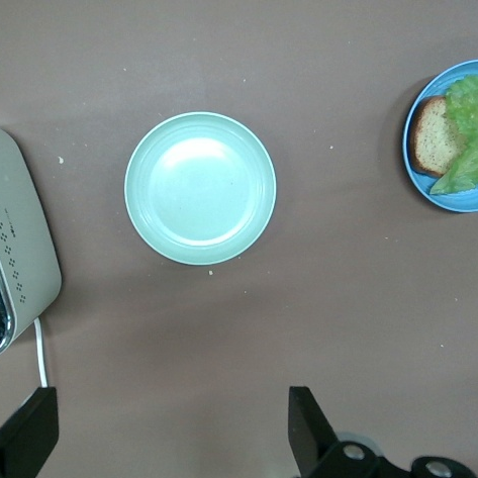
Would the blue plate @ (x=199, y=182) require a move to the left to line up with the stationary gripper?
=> Yes
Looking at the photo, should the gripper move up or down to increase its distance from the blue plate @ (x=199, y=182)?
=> Down
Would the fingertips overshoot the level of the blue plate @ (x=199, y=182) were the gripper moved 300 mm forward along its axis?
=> No
